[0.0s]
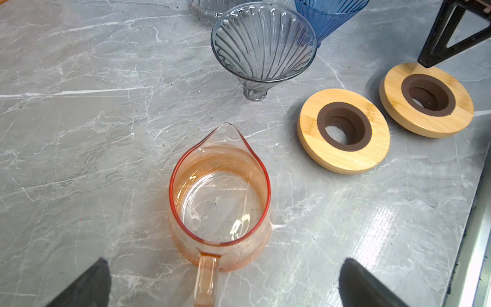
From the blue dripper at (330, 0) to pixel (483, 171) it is 270 mm.
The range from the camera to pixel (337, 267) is 245 mm.
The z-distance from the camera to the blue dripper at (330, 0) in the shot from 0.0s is 330 mm.
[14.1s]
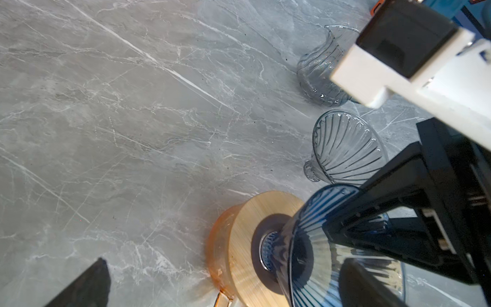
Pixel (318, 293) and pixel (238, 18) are 427 mm apart.
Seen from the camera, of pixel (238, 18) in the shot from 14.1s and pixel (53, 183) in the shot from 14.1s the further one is pixel (238, 18) in the shot from 14.1s.
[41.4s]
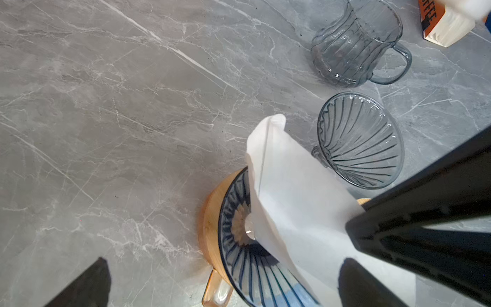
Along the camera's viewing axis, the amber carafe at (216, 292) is 214 mm out.
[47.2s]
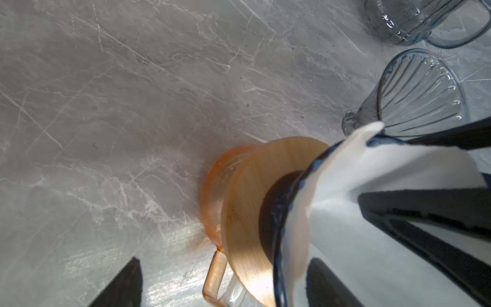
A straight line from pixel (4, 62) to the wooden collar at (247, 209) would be 224 mm long.
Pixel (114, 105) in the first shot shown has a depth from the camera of 294 mm.
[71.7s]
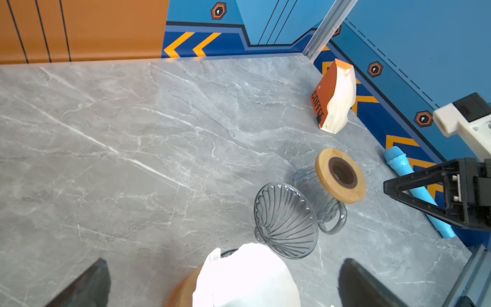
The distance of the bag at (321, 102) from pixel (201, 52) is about 364 mm.
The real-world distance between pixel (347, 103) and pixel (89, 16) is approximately 622 mm.
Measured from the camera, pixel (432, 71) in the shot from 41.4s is 478 mm away.
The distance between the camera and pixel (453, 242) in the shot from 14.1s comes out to 133 mm.
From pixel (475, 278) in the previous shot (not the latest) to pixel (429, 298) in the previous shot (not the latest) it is 23 mm.
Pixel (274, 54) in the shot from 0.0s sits 289 mm from the camera.
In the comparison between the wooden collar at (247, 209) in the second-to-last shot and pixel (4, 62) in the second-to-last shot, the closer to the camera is the wooden collar at (247, 209) in the second-to-last shot.
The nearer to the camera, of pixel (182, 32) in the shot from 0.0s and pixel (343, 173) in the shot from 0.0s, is pixel (343, 173) in the shot from 0.0s.
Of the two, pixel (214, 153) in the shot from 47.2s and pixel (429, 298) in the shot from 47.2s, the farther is pixel (214, 153) in the shot from 47.2s.
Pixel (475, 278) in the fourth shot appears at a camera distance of 104 mm.
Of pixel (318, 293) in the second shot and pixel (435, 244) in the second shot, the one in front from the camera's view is pixel (435, 244) in the second shot.
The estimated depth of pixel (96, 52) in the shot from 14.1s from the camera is 317 mm.
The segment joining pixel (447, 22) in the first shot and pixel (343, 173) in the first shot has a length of 211 mm.
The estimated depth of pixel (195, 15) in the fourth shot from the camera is 233 mm.
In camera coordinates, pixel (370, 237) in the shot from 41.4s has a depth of 123 mm.
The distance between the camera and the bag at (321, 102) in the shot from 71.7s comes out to 676 mm.
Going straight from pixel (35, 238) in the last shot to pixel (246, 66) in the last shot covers 594 mm.
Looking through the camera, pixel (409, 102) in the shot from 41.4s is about 441 mm away.
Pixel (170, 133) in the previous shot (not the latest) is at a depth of 221 mm.
